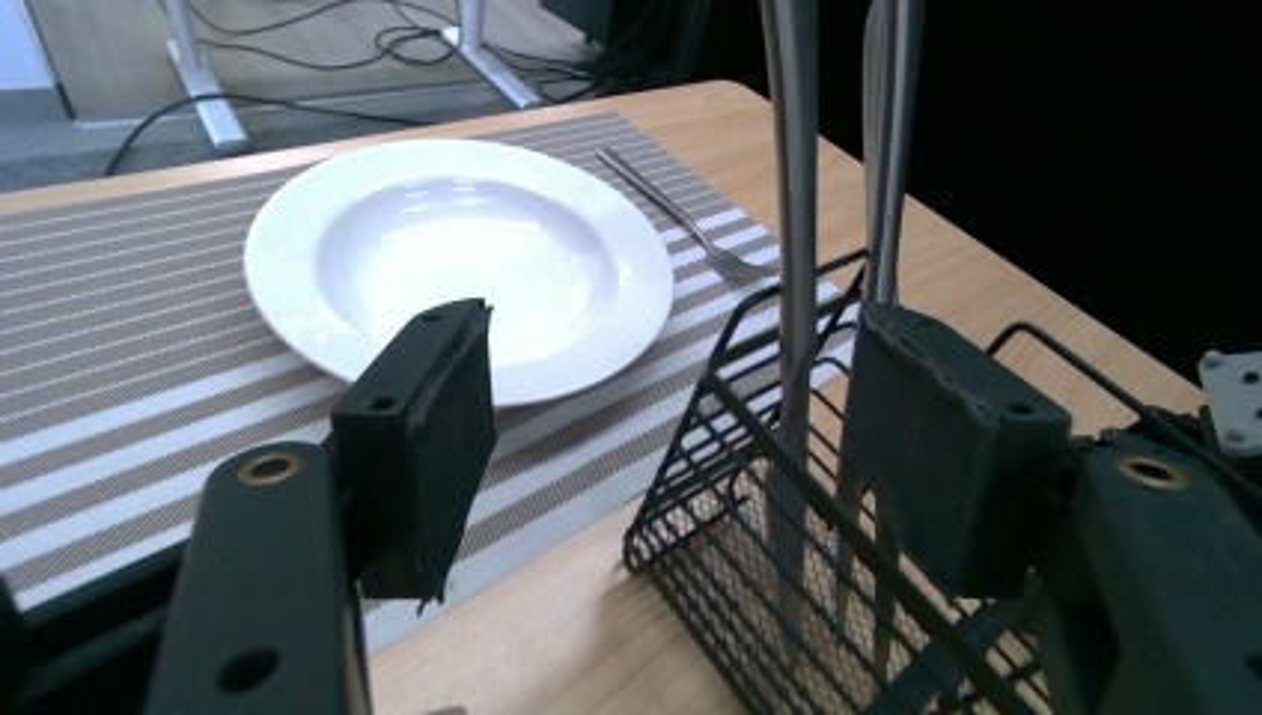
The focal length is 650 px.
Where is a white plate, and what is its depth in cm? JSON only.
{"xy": [418, 224], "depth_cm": 37.1}
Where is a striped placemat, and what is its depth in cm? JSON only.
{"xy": [156, 379], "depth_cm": 28.2}
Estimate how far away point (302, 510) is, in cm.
6.4
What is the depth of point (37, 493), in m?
0.24
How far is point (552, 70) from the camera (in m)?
2.10
